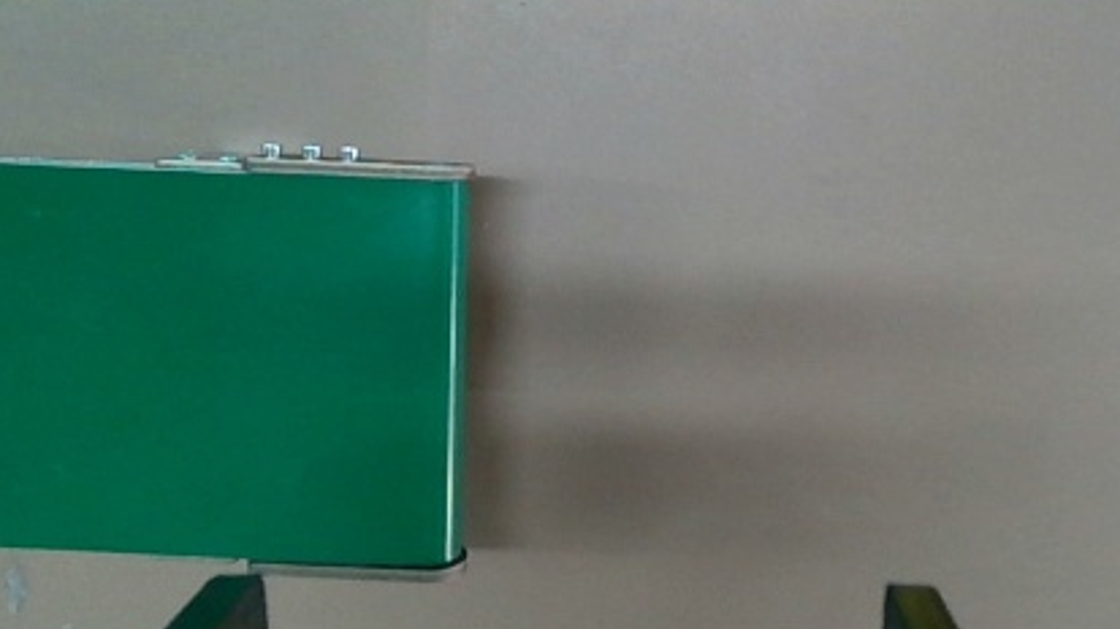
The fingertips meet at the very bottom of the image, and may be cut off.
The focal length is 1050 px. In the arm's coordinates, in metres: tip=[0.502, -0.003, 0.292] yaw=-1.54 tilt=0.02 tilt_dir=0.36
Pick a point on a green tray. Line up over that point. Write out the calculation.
Green tray: at (188, 356)
Going straight down, the gripper lands at: (627, 295)
Gap right in the image ≈ -0.162 m
Gap up in the image ≈ -0.010 m
Image right, in the arm's axes = (cos(yaw), sin(yaw)) = (cos(-1.54), sin(-1.54)) = (0.031, -1.000)
Image up, in the arm's axes = (-sin(yaw), cos(yaw)) = (1.000, 0.031)
Move = gap right · image right + gap up · image up = -0.162 · (0.031, -1.000) + (-0.010) · (1.000, 0.031) = (-0.015, 0.162) m
New position = tip + move = (0.502, -0.003) + (-0.015, 0.162) = (0.487, 0.159) m
Length of the move = √((-0.015)² + 0.162²) = 0.163 m
Already lined up (within 0.02 m)? 0.163 ≥ 0.02, so no
